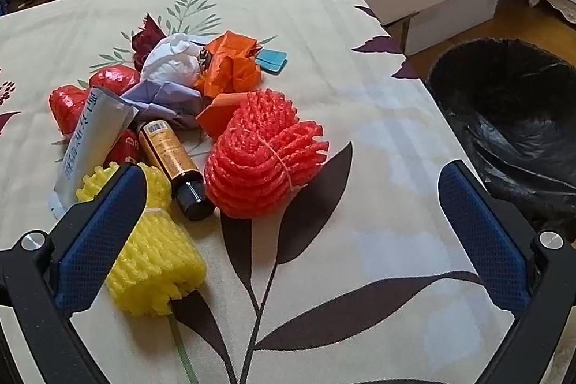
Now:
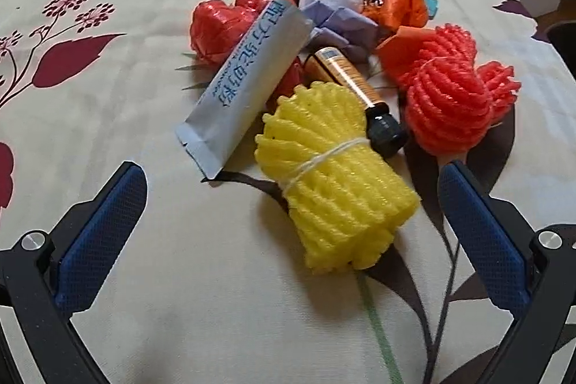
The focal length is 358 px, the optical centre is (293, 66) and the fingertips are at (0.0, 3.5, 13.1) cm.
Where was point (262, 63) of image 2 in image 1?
[86, 145]
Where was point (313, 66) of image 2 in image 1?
[142, 139]
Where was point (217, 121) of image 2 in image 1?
[66, 191]
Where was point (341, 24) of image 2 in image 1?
[168, 97]
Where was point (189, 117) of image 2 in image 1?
[55, 187]
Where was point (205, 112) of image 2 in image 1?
[61, 184]
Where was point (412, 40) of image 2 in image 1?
[226, 107]
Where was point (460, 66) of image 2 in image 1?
[238, 139]
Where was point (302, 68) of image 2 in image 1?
[135, 141]
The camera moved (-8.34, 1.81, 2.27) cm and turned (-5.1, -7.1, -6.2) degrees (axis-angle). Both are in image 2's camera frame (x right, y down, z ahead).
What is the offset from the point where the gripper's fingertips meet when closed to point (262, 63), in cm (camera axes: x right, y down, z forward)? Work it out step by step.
Same point in image 1: (86, 145)
Lens distortion: too large to triangulate
Depth by eye ≈ 16.9 cm
Right of the camera = (x − centre x) × depth ÷ focal length = (262 − 293) × 16.9 ÷ 358 = -1.5 cm
Down from the camera = (y − centre y) × depth ÷ focal length = (63 − 66) × 16.9 ÷ 358 = -0.1 cm
From the fingertips = (right, down, depth) − fingertips = (-1.5, -0.1, 16.9) − (0.0, 3.5, 13.1) = (-1.5, -3.6, 3.8) cm
If I closed now, would that point be between the fingertips? no
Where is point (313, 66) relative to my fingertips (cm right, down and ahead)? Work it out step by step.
Same point in image 1: (142, 139)
Lens distortion: too large to triangulate
Depth by eye ≈ 19.7 cm
Right of the camera = (x − centre x) × depth ÷ focal length = (313 − 293) × 19.7 ÷ 358 = 1.1 cm
Down from the camera = (y − centre y) × depth ÷ focal length = (66 − 66) × 19.7 ÷ 358 = 0.0 cm
From the fingertips = (right, down, depth) − fingertips = (1.1, 0.0, 19.7) − (0.0, 3.5, 13.1) = (1.1, -3.5, 6.6) cm
If I closed now, would that point be between the fingertips? no
